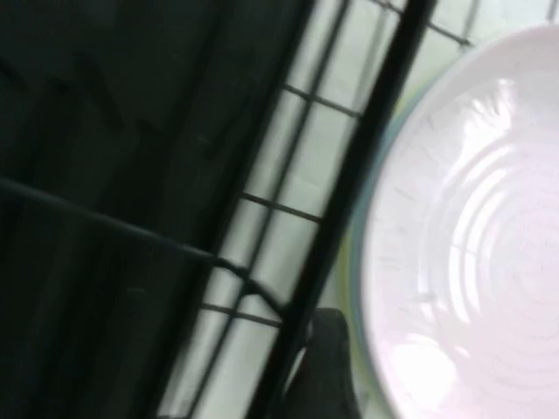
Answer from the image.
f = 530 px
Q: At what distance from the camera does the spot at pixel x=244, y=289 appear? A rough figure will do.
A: 24 cm
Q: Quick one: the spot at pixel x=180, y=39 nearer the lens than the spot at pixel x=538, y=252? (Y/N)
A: Y
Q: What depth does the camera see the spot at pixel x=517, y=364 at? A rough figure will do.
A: 27 cm
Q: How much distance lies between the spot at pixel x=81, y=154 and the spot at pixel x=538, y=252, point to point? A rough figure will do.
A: 23 cm
